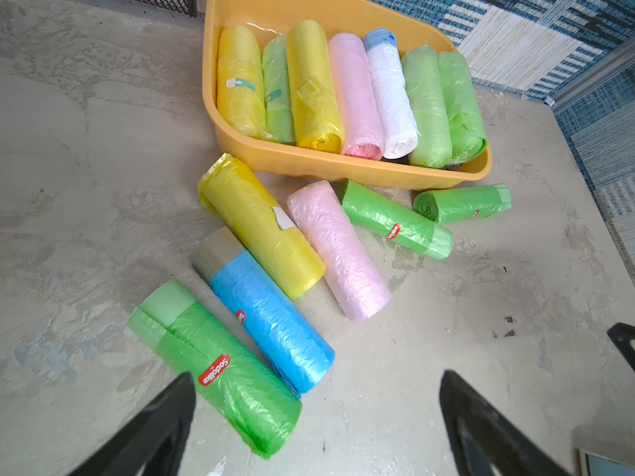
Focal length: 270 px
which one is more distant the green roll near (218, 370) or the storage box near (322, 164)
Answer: storage box
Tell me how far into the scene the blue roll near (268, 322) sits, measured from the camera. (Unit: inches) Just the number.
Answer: 9
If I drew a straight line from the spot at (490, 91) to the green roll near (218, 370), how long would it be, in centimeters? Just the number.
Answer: 68
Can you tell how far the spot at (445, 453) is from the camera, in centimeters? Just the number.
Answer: 28
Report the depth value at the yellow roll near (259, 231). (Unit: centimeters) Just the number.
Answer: 24
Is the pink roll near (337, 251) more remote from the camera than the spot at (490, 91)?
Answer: No
